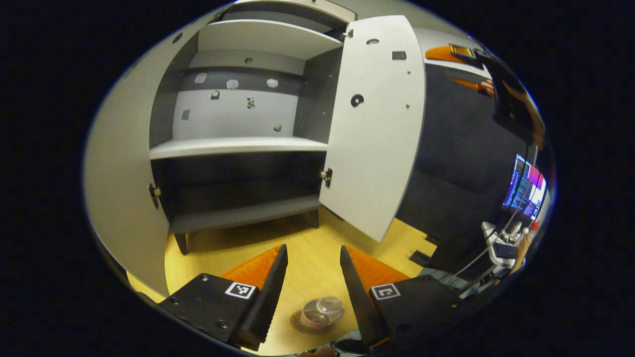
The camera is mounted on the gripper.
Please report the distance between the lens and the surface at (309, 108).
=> 0.52 meters
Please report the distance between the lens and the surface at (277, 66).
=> 0.46 meters
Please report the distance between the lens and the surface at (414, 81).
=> 0.20 meters
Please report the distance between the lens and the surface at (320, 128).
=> 0.48 meters
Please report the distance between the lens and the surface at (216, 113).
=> 0.44 meters
